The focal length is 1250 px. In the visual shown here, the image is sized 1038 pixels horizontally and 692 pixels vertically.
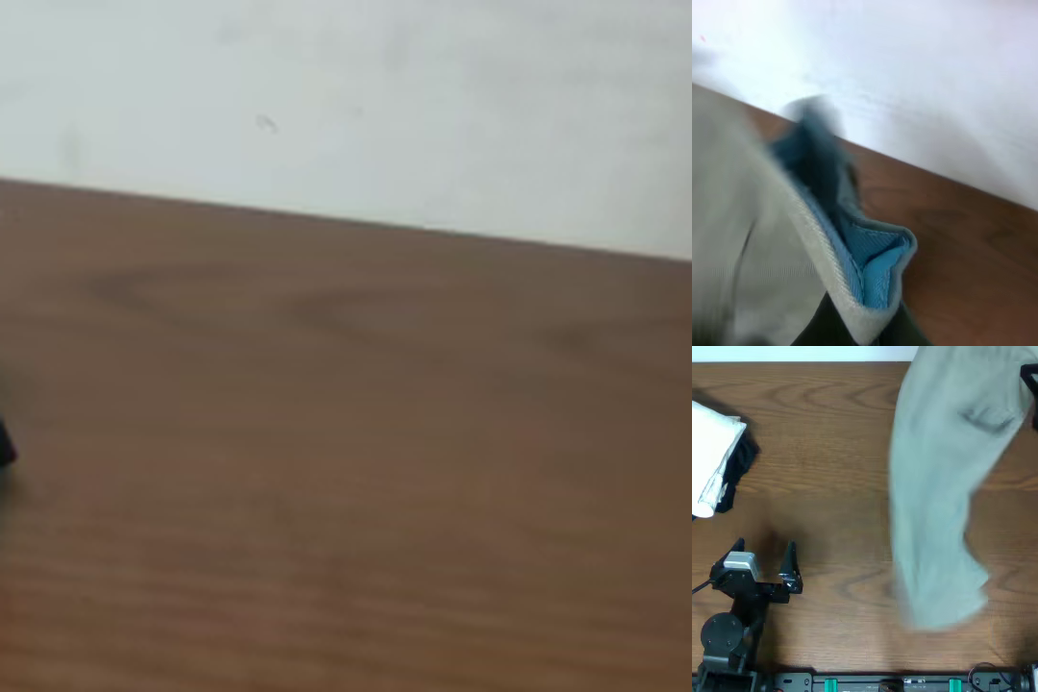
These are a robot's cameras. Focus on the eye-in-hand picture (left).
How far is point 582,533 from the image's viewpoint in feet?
1.385

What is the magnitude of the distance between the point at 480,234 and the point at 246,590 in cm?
31.0

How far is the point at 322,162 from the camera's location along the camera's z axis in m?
0.616

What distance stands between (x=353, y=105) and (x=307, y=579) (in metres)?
0.290

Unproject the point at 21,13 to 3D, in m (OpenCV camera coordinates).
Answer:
(-0.144, -0.148, 0.578)

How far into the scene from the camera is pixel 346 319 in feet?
1.761

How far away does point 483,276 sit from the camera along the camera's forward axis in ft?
1.944

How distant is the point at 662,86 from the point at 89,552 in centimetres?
37.3

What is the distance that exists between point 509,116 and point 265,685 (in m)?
0.354

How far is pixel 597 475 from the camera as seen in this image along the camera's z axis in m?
0.453

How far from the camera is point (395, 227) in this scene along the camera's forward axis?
62.7cm

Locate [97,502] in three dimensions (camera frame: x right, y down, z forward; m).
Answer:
(-0.078, 0.050, 0.400)

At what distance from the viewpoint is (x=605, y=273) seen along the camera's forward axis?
0.618 m

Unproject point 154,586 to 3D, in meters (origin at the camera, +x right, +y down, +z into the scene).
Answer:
(-0.056, 0.071, 0.368)

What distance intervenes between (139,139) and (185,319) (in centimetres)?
13.1

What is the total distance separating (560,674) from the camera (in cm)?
35.8

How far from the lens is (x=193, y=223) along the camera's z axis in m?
0.597

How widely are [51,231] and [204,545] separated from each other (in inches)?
9.07
